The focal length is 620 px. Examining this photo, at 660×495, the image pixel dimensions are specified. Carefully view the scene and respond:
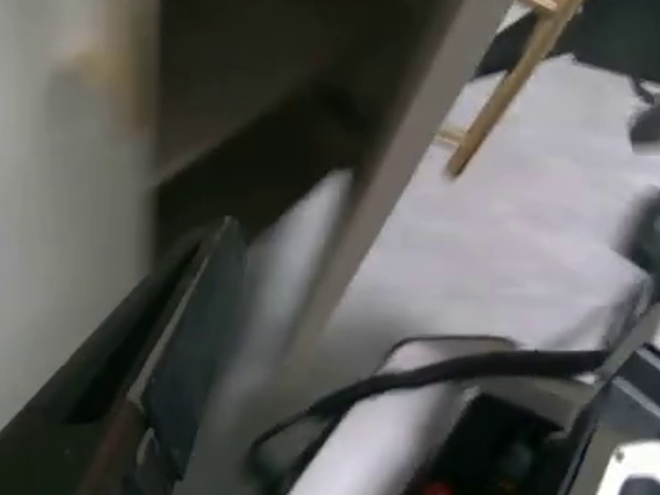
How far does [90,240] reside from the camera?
408 mm

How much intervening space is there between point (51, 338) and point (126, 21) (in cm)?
25.1

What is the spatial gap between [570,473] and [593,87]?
1096mm

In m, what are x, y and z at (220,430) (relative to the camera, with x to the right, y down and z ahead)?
(-0.132, 0.226, 0.778)

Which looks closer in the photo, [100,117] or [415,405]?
[100,117]

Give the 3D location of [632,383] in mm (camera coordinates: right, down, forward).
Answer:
(244, 110, 458)

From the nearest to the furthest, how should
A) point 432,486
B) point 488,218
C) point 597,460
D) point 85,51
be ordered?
point 85,51 → point 597,460 → point 432,486 → point 488,218

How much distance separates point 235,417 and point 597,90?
1.03 meters

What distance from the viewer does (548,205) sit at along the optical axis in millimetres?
1094

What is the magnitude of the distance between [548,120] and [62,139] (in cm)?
106.8

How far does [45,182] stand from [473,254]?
0.77m

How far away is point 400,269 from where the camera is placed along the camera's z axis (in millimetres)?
940

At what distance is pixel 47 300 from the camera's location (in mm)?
402

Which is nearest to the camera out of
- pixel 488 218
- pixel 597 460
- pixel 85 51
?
pixel 85 51

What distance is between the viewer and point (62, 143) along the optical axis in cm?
31.5

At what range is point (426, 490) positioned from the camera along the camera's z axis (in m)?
0.56

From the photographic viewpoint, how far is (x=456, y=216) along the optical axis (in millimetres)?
1017

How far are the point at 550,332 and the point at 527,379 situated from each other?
333 mm

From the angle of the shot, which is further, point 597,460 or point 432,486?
point 432,486

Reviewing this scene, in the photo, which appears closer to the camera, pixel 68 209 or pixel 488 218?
pixel 68 209

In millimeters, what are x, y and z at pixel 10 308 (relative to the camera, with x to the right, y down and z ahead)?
(-175, 34, 370)

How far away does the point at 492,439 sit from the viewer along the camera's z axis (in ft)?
2.02

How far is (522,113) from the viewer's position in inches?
46.36
